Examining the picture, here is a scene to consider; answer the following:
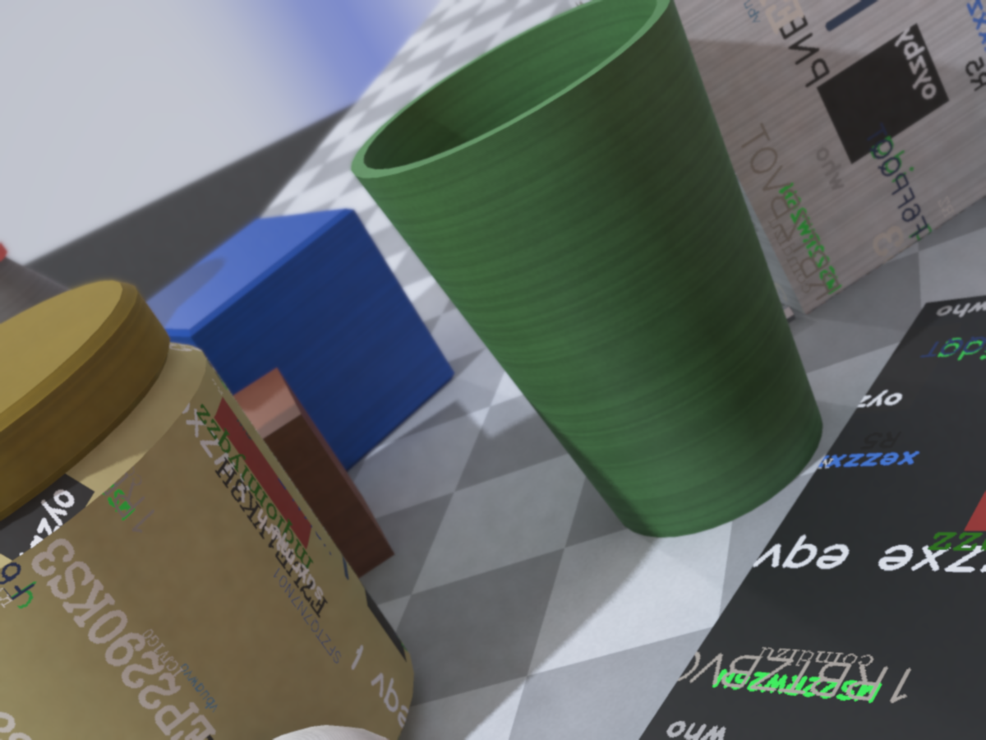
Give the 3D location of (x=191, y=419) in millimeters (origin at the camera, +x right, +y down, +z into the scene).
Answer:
(-54, 9, 260)

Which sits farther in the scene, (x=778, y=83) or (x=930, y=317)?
(x=778, y=83)

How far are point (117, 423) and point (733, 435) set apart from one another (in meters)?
0.12

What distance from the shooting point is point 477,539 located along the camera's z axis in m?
0.35

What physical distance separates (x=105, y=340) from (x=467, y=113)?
0.10 meters

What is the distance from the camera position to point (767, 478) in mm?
298

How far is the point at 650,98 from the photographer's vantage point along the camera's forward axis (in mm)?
263

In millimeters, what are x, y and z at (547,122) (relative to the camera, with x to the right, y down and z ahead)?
(10, -44, 255)

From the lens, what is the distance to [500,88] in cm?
32.0

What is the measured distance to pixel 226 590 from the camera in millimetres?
257

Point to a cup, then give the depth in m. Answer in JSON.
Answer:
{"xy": [607, 261], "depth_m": 0.269}

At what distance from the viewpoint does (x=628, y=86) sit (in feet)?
0.85

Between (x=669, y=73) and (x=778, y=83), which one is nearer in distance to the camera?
(x=669, y=73)

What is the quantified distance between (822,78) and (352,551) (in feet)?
0.53

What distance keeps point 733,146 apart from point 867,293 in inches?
1.98

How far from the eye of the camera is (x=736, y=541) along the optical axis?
29.3cm

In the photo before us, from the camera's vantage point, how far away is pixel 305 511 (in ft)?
0.94

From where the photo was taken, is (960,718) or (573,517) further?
(573,517)
